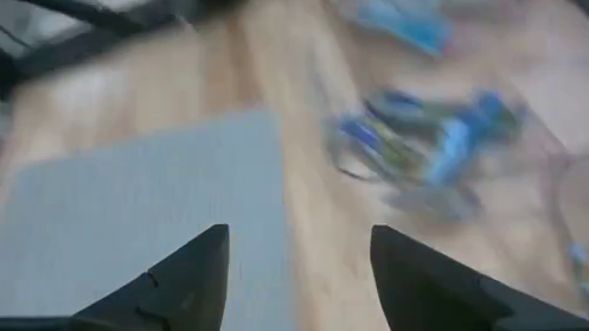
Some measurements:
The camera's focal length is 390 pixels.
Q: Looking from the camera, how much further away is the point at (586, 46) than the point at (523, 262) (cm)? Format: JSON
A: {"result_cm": 9.1}
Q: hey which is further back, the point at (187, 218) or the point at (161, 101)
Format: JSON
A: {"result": "point at (161, 101)"}
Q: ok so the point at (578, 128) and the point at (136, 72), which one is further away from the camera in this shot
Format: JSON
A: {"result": "point at (136, 72)"}
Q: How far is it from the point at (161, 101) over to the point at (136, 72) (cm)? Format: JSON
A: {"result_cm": 9.0}
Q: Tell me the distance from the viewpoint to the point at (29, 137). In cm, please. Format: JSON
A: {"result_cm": 51.8}
